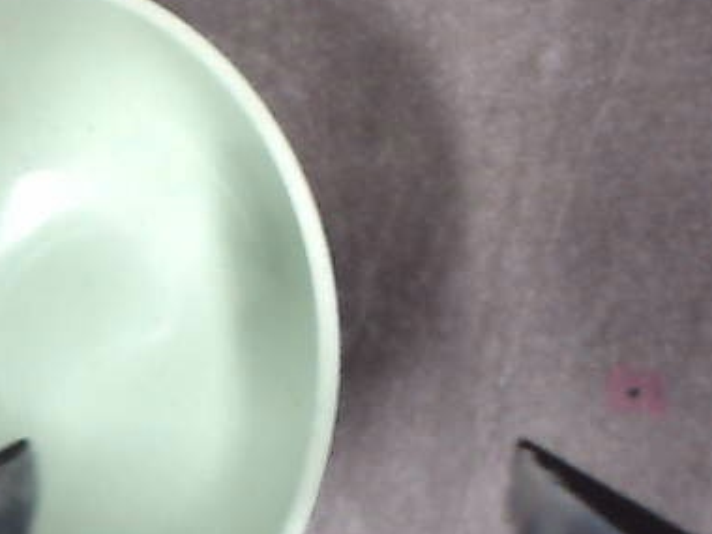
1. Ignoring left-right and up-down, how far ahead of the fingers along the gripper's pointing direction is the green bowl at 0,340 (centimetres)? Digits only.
7.5
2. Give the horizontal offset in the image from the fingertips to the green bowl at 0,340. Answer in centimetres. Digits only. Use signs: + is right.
-6.7
